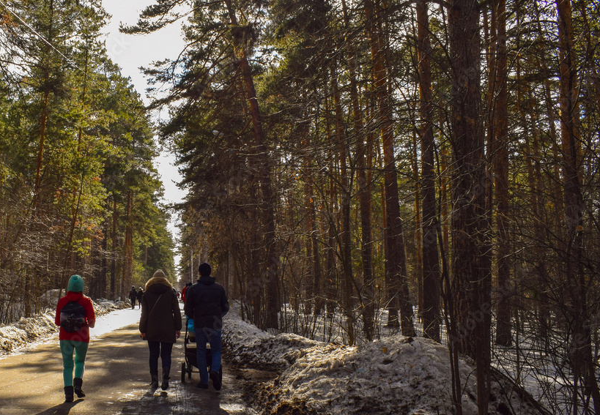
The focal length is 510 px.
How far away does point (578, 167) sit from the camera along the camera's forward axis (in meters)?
4.18

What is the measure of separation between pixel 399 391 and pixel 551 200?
2.74 meters

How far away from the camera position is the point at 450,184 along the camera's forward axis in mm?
5135

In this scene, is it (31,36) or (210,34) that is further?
(210,34)

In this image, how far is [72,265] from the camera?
100 feet

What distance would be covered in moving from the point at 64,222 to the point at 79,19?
9840 millimetres

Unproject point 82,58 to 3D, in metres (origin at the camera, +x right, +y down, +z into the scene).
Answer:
(-10.56, -7.25, 24.17)

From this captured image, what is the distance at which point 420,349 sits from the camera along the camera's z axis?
252 inches

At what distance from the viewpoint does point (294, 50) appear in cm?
1649

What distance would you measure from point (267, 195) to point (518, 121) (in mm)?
11395

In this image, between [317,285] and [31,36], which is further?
[317,285]

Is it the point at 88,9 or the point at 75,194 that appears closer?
the point at 88,9

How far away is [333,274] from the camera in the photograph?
520 inches

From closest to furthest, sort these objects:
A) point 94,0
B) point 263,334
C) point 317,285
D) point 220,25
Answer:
point 94,0, point 263,334, point 220,25, point 317,285

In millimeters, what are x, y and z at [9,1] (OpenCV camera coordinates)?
(-5870, -4165, 10035)

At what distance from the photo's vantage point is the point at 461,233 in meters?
5.09

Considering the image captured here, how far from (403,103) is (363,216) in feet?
45.7

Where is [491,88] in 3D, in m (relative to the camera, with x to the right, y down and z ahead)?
(1.89, -1.18, 5.06)

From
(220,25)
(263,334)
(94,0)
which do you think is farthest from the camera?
(220,25)

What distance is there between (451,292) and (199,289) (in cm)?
482

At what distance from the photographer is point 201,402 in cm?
729

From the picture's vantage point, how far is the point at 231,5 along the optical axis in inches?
668

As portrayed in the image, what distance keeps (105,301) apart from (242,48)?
106ft
